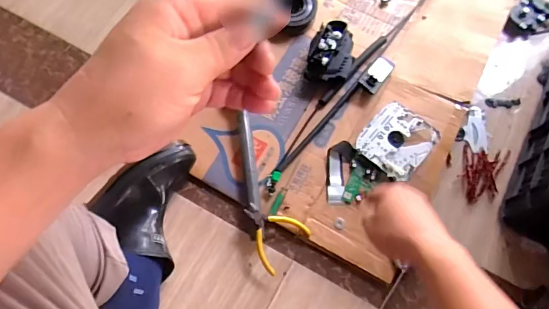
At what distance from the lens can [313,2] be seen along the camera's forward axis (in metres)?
0.841

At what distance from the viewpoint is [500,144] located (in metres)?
0.791

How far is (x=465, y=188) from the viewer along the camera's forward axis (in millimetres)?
754

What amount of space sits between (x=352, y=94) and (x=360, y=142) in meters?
0.104

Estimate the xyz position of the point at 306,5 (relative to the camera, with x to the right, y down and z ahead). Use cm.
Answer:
(6.5, -30.1, 84.2)

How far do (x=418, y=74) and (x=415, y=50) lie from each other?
0.057 meters

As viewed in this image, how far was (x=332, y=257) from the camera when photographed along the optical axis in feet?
2.330

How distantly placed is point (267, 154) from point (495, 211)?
16.67 inches

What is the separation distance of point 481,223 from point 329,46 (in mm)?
419

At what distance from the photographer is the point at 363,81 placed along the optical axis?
0.779 m

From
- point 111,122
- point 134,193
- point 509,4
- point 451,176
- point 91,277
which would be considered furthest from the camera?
point 509,4

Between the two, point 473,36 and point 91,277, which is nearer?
point 91,277

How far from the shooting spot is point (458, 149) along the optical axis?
0.782 meters

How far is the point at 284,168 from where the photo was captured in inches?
29.44

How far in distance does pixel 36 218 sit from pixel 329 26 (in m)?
0.661

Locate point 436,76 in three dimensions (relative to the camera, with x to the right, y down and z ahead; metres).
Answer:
(0.315, -0.151, 0.804)

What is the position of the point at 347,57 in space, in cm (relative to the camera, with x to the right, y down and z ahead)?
(13.7, -18.3, 78.6)

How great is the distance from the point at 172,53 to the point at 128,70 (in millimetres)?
24

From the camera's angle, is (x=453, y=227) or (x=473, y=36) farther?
(x=473, y=36)

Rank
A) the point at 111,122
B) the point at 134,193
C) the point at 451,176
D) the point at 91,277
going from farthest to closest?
the point at 451,176 → the point at 134,193 → the point at 91,277 → the point at 111,122

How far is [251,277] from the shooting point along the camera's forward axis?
704 millimetres

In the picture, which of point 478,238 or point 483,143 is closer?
point 478,238

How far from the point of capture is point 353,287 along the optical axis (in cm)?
70.5
